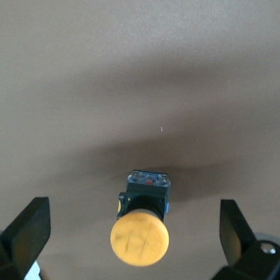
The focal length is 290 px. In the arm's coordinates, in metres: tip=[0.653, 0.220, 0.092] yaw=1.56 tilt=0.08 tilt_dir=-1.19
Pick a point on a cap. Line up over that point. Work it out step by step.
Cap: at (140, 237)
Where the gripper would land: (151, 152)
Gap right in the image ~ -0.002 m
Gap up in the image ~ -0.032 m
Image right, in the arm's axes = (cos(yaw), sin(yaw)) = (cos(1.56), sin(1.56)) = (0.011, 1.000)
Image up, in the arm's axes = (-sin(yaw), cos(yaw)) = (-1.000, 0.011)
Move = gap right * image right + gap up * image up = -0.002 * (0.011, 1.000) + (-0.032) * (-1.000, 0.011) = (0.032, -0.002) m
Target = tip + move = (0.653, 0.220) + (0.032, -0.002) = (0.685, 0.218) m
Length of the move = sqrt(0.032**2 + (-0.002)**2) = 0.032 m
Already lined up (within 0.02 m)? 0.032 >= 0.02, so no
